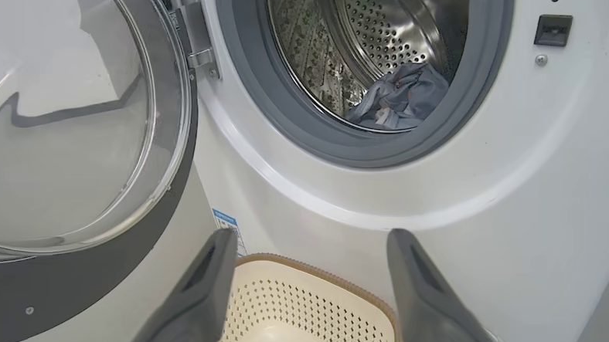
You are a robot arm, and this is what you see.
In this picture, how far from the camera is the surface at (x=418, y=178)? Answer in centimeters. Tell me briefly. Somewhere near 39.7 centimeters.
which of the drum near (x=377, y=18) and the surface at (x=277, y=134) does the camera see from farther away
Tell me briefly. The drum near (x=377, y=18) is further.
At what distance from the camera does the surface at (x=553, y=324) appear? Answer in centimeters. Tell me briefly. The camera is 36.2 centimeters from the surface at (x=553, y=324).
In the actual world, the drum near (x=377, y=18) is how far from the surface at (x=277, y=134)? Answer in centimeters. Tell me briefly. Close to 31.9 centimeters.
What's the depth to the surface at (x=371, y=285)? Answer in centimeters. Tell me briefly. It's 50.6 centimeters away.
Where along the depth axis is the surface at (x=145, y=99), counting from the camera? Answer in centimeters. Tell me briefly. Looks like 44.2 centimeters.
